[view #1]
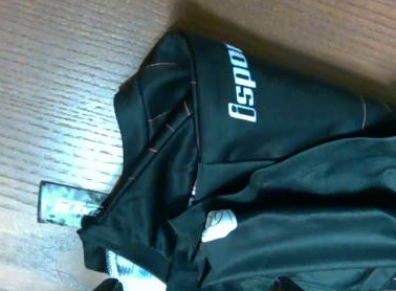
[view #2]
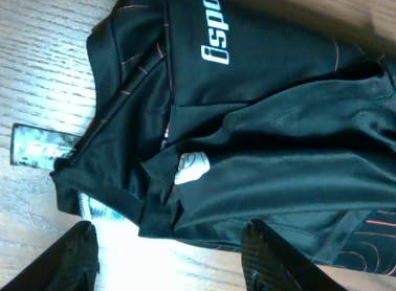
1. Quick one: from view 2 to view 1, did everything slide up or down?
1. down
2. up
1.
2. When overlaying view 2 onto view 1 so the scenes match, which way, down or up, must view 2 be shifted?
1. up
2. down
2.
